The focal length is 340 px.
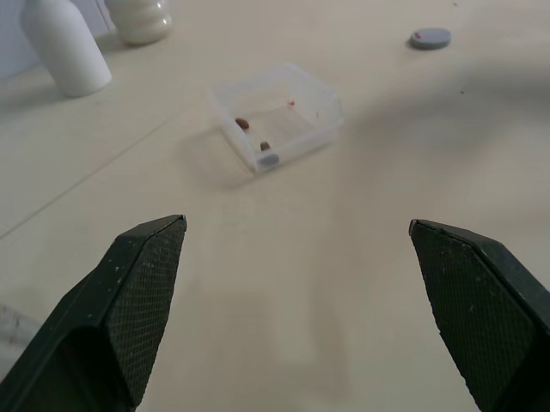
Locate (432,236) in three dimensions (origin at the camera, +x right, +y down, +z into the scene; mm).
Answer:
(41, 8, 88)

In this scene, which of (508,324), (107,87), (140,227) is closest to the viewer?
(508,324)

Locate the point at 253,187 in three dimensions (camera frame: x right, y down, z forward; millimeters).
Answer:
(-18, -17, 293)

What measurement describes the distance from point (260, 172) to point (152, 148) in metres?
0.139

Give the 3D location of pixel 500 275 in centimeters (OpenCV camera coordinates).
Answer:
(4.4, 1.3, 6.5)

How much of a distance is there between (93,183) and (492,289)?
0.359m

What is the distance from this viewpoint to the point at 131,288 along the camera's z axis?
0.065m

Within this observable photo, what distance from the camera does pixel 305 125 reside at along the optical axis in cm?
34.5

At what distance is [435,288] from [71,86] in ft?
1.841

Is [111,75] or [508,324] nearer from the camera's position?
[508,324]

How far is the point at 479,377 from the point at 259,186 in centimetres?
23.6

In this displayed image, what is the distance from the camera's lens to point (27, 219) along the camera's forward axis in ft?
1.047

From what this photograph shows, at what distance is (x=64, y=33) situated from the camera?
17.68 inches

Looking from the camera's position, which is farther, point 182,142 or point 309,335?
point 182,142

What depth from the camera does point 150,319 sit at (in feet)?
0.240

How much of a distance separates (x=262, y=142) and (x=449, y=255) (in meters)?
0.269

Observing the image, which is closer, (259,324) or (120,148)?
(259,324)

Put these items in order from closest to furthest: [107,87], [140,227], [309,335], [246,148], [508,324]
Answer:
[508,324] → [140,227] → [309,335] → [246,148] → [107,87]

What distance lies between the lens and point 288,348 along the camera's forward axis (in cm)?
18.9

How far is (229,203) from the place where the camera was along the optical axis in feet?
0.932

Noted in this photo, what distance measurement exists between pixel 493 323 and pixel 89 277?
3.10 inches

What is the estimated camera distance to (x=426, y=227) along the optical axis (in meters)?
0.091

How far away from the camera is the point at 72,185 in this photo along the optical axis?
0.346m
